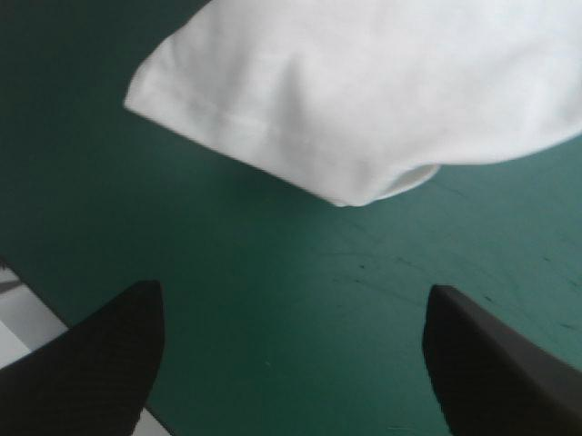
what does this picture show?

a piece of white fabric lies on a dark green surface, with two dark gripper fingers reaching in from the bottom corners.

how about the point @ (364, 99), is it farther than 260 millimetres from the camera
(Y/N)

N

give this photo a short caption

white fabric on a dark green surface

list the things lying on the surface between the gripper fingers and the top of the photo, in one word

cloth

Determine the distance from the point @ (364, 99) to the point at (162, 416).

202 millimetres

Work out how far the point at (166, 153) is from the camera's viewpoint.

219 millimetres

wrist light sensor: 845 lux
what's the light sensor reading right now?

the wrist light sensor reads 845 lux.

